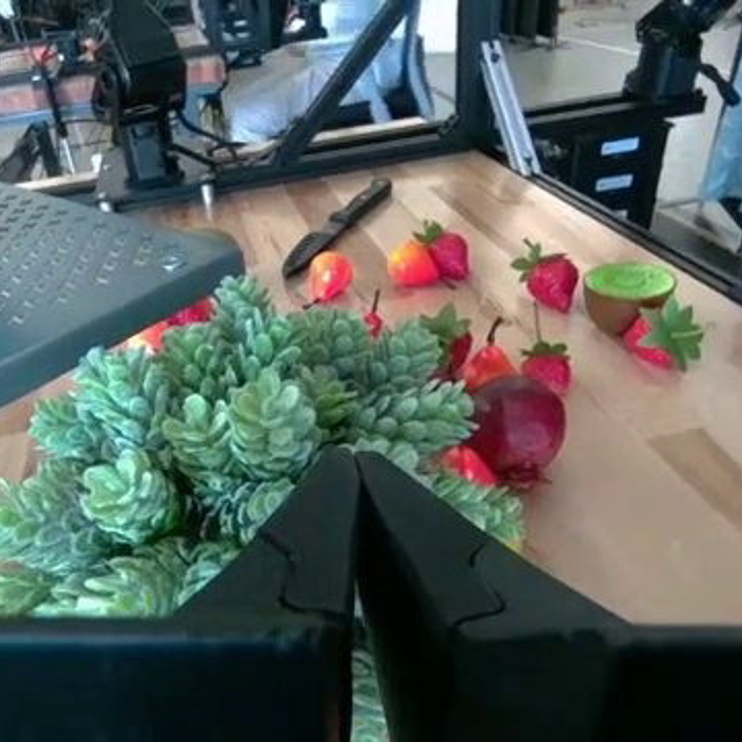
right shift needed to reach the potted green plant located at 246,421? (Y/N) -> N
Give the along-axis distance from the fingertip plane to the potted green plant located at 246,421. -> Close to 4.1 centimetres.
